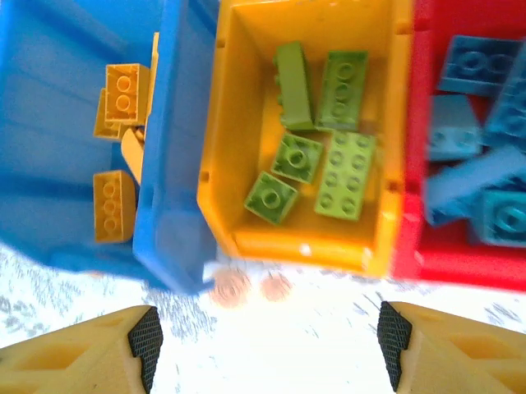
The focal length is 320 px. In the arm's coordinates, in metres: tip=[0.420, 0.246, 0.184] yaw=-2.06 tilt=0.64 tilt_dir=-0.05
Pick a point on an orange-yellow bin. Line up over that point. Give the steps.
Orange-yellow bin: at (304, 246)
Going straight down, the gripper lands at: (328, 271)
Error right in the picture ≈ -0.014 m
Error up in the picture ≈ 0.018 m
Picture right, in the arm's axes = (cos(yaw), sin(yaw)) = (cos(-2.06), sin(-2.06)) = (-0.470, -0.883)
Picture up, in the arm's axes = (-sin(yaw), cos(yaw)) = (0.883, -0.470)
Move = error right × picture right + error up × picture up = -0.014 × (-0.470, -0.883) + 0.018 × (0.883, -0.470) = (0.022, 0.004) m
Target = tip + move = (0.420, 0.246) + (0.022, 0.004) = (0.442, 0.250) m
Distance to move = √(0.022² + 0.004²) = 0.022 m
Lined up to begin with (within 0.02 m)? 0.022 ≥ 0.02, so no
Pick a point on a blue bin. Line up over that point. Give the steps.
Blue bin: at (177, 164)
Going straight down, the gripper lands at: (328, 271)
Error right in the picture ≈ -0.077 m
Error up in the picture ≈ 0.068 m
Picture right, in the arm's axes = (cos(yaw), sin(yaw)) = (cos(-2.06), sin(-2.06)) = (-0.470, -0.883)
Picture up, in the arm's axes = (-sin(yaw), cos(yaw)) = (0.883, -0.470)
Move = error right × picture right + error up × picture up = -0.077 × (-0.470, -0.883) + 0.068 × (0.883, -0.470) = (0.096, 0.036) m
Target = tip + move = (0.420, 0.246) + (0.096, 0.036) = (0.516, 0.282) m
Distance to move = √(0.096² + 0.036²) = 0.103 m
Lined up to begin with (within 0.02 m)? 0.103 ≥ 0.02, so no
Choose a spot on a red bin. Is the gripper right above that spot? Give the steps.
Red bin: at (411, 164)
Going straight down, the gripper lands at: (328, 271)
Error right in the picture ≈ 0.052 m
Error up in the picture ≈ 0.060 m
Picture right, in the arm's axes = (cos(yaw), sin(yaw)) = (cos(-2.06), sin(-2.06)) = (-0.470, -0.883)
Picture up, in the arm's axes = (-sin(yaw), cos(yaw)) = (0.883, -0.470)
Move = error right × picture right + error up × picture up = 0.052 × (-0.470, -0.883) + 0.060 × (0.883, -0.470) = (0.029, -0.074) m
Target = tip + move = (0.420, 0.246) + (0.029, -0.074) = (0.449, 0.172) m
Distance to move = √(0.029² + (-0.074)²) = 0.079 m
Lined up (within 0.02 m)? 0.079 ≥ 0.02, so no
